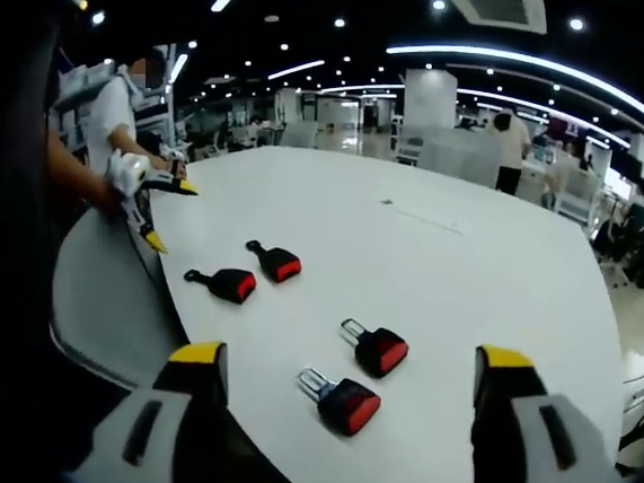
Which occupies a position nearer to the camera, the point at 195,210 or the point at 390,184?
the point at 195,210

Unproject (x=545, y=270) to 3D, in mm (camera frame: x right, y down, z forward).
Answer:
(504, 65, 361)

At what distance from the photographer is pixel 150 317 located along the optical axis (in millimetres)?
278

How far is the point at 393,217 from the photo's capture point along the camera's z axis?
601mm

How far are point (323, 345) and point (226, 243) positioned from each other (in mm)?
337

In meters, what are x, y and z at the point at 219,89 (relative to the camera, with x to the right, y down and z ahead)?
(-2.762, -3.938, 4.905)

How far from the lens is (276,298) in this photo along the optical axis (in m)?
0.353

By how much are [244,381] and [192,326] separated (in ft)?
0.412

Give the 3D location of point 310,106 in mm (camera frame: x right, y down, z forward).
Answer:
(-344, -3448, 5428)

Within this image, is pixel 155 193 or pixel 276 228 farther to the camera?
pixel 155 193

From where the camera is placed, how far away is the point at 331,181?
0.896 metres

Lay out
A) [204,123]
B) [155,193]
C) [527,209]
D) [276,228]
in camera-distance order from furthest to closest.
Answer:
1. [204,123]
2. [155,193]
3. [527,209]
4. [276,228]

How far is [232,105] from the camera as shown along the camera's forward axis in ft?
17.234

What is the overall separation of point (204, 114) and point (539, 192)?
692.8 cm

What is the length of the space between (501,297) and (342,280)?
0.283 m

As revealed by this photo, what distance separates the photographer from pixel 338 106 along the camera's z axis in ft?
17.557

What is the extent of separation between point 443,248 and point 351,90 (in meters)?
6.520

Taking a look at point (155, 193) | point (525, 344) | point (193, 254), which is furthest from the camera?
point (155, 193)

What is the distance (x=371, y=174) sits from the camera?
0.996 metres

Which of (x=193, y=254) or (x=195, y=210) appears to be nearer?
(x=193, y=254)

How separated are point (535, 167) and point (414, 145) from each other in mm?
1719

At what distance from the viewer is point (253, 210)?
66.4cm

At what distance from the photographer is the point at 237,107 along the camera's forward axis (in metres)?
5.337
